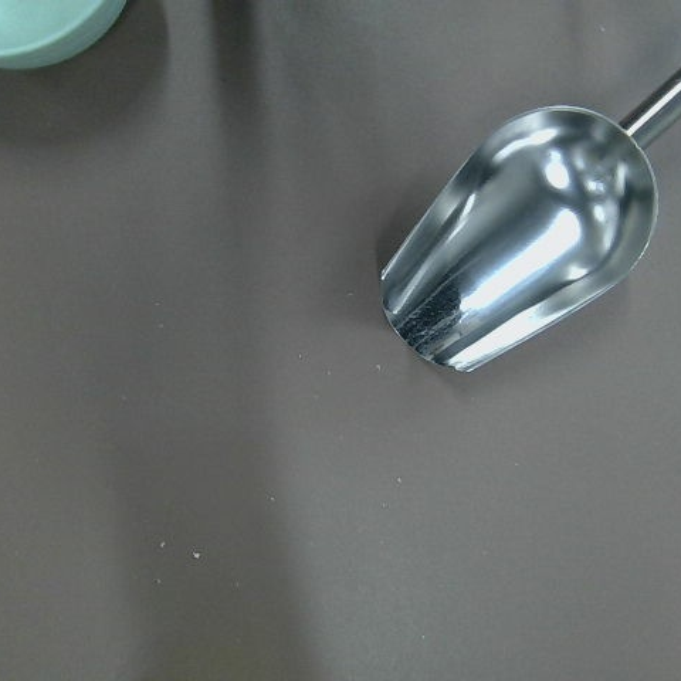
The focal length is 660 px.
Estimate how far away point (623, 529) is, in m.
0.358
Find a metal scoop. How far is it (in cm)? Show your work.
Position in the image: (544, 220)
Edge pixels: (535, 111), (652, 227)
Size in the image = sqrt((652 - 535)**2 + (227 - 111)**2) = 165 px
Real size ~ 8.1 cm
Depth = focal length * real size / size in the image = 660 * 8.1 / 165 = 32.4 cm
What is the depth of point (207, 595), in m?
0.356
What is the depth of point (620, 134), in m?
0.318
